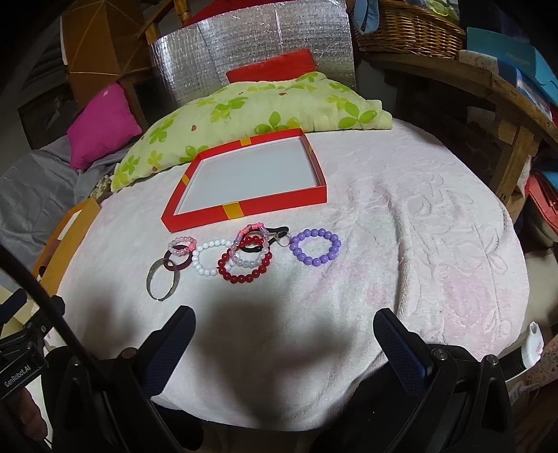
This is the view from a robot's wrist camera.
Weighing the spot at (449, 168) against the spot at (438, 248) for camera distance, the nearer is the spot at (438, 248).
Out of the spot at (322, 331) and the spot at (342, 107), the one further from the camera is the spot at (342, 107).
Seen from the camera, the spot at (463, 252) lies at a depth of 0.216 metres.
Comparing how far the spot at (289, 420) and the spot at (173, 225) are from the camera, the farther is the spot at (173, 225).
The real-world distance between the spot at (463, 252) and the spot at (322, 331) is approximately 0.222 metres.
